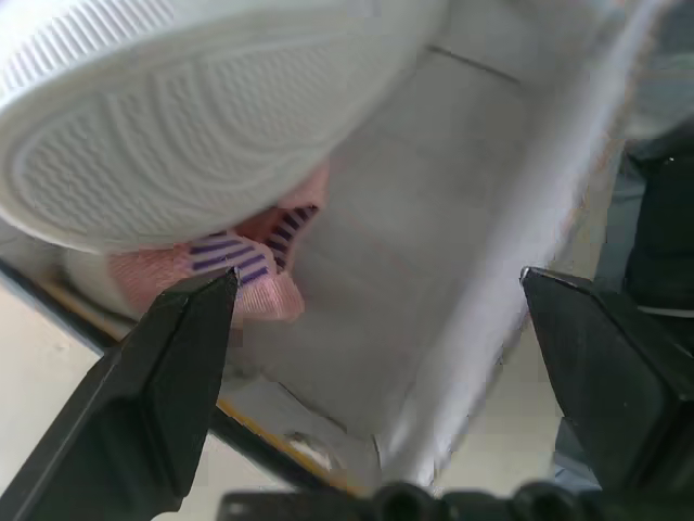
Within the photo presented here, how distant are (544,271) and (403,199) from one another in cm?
11.1

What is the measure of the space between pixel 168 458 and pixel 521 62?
0.232 meters

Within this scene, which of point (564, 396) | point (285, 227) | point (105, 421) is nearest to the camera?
point (105, 421)

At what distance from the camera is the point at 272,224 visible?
0.531ft

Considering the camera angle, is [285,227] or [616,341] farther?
[285,227]

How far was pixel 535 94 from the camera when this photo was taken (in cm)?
21.4

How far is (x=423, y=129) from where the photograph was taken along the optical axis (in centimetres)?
20.8

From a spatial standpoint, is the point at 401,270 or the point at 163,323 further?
the point at 401,270

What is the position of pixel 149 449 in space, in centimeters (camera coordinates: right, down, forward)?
(-2.9, 2.8, 6.2)

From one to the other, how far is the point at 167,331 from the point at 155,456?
19 millimetres

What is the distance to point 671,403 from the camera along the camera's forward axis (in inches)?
2.34

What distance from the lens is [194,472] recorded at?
0.073 meters

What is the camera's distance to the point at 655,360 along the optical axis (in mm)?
63

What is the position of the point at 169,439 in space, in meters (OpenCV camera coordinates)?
(-0.027, 0.027, 0.063)

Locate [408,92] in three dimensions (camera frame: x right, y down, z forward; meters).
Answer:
(0.030, -0.083, 0.210)

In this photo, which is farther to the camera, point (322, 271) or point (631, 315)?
point (322, 271)

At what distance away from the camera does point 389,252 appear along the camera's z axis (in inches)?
7.76

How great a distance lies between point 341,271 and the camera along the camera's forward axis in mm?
193

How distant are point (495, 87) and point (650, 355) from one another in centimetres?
18.3

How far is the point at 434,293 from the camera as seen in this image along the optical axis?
19.4 centimetres

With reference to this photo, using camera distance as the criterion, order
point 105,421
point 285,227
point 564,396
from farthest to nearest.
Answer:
point 285,227
point 564,396
point 105,421

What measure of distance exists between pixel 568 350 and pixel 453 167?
0.139m
